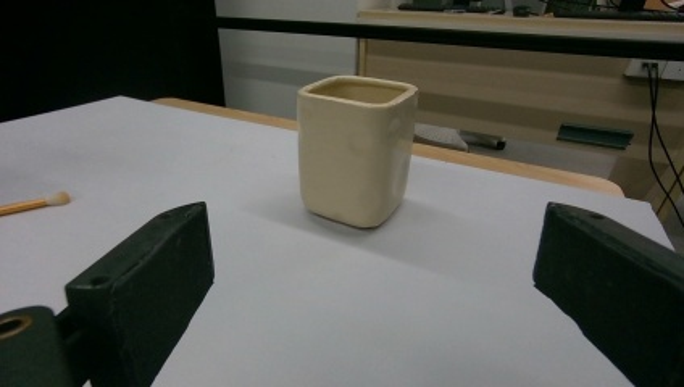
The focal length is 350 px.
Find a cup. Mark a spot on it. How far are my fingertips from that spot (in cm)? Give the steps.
Where the fingertips would meet: at (369, 213), depth ≈ 11.2 cm
Cup: at (357, 149), depth ≈ 25.4 cm
Ahead = object depth − fingertip depth = 25.4 − 11.2 = 14.2 cm
Right of the fingertips ≈ 0.3 cm
Down from the fingertips ≈ -3.8 cm
Total distance = √(ahead² + right² + down²) = √(14.2² + 0.3² + (-3.8)²) = 14.7 cm
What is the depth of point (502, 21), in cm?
116.6
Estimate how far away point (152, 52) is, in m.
1.503
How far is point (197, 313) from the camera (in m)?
0.214
